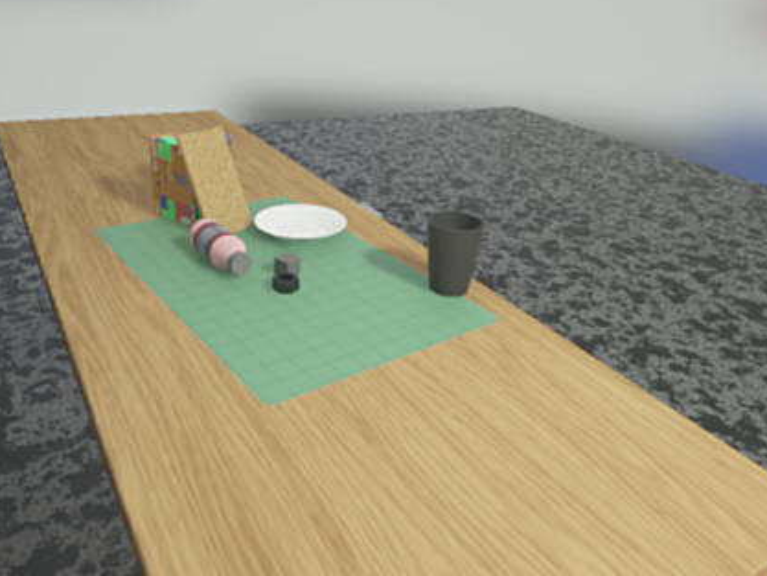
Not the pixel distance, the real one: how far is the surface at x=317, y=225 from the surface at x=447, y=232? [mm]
312 mm
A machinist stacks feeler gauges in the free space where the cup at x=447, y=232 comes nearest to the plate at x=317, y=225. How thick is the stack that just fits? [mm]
176 mm
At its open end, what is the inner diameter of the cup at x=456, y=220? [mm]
71 mm
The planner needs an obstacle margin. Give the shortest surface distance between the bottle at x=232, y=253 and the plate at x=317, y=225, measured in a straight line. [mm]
61 mm
